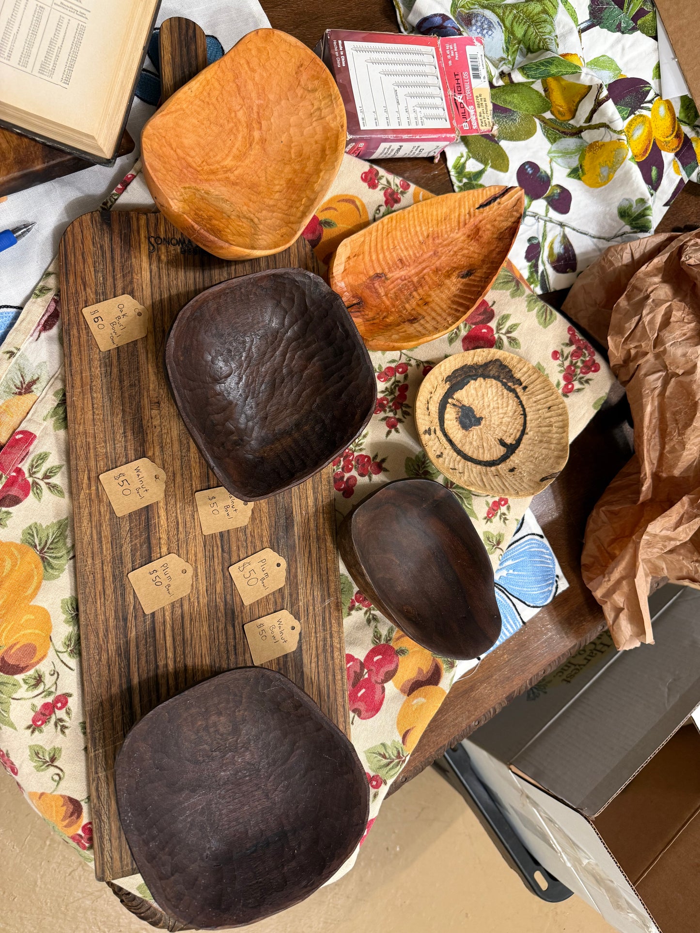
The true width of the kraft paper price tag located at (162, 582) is 3cm.
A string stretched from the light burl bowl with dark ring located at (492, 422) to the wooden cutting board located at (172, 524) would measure 29cm.
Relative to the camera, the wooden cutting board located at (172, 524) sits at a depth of 61cm.
